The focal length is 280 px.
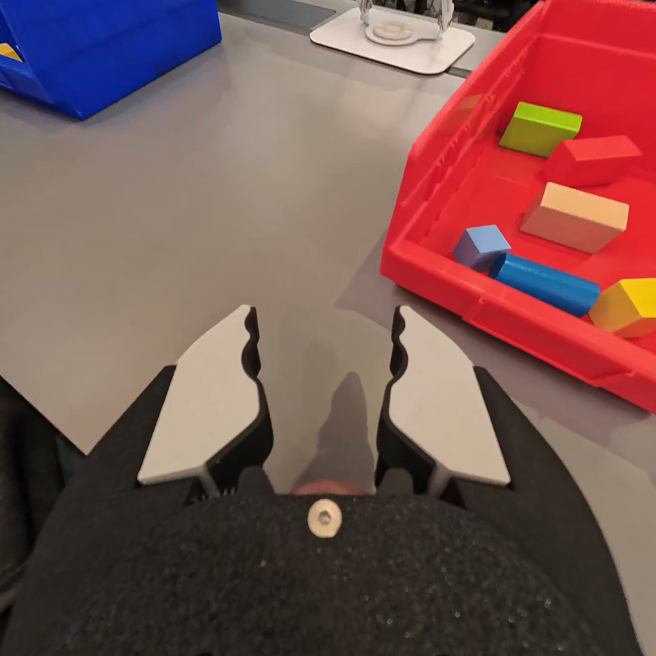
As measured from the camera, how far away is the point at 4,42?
36.7cm

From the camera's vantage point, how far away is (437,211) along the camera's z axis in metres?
0.234

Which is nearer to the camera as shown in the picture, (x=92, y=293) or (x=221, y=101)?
(x=92, y=293)

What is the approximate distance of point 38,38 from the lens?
265mm

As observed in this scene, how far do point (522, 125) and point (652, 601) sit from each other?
0.366m

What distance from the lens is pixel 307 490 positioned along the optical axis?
15.6cm

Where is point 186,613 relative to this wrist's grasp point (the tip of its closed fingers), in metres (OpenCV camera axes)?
(-0.019, 0.050, -0.104)

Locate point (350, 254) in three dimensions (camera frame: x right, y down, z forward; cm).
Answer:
(2.0, -6.3, 23.6)

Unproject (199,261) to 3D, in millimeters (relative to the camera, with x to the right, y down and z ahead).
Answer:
(-109, -56, 233)

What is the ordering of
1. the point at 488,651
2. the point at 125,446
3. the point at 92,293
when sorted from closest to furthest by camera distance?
the point at 488,651 < the point at 125,446 < the point at 92,293

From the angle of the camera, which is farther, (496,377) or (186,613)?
(496,377)

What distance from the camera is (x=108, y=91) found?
13.19 inches

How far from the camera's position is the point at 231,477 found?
0.067 meters

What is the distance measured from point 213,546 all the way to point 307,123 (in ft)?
1.309

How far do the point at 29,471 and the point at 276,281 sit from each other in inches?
9.15

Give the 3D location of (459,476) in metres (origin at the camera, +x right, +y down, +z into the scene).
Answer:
(0.029, 0.032, 0.060)

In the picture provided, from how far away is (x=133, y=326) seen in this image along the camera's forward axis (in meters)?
0.205

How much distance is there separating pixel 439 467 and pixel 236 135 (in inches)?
15.08

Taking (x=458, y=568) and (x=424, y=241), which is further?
(x=424, y=241)

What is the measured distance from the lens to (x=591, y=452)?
16.4 cm

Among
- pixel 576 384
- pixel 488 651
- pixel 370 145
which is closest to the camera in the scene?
pixel 488 651

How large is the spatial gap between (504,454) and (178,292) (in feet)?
0.751

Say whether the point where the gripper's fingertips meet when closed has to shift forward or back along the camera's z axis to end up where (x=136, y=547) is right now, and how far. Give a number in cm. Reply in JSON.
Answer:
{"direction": "back", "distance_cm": 9.7}

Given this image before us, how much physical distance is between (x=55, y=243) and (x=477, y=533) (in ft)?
1.133

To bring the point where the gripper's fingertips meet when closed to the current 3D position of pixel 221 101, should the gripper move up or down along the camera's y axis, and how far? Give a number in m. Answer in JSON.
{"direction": "up", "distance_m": 0.280}

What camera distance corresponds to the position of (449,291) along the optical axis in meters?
0.166

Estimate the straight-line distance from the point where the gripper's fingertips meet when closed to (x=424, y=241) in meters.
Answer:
0.143
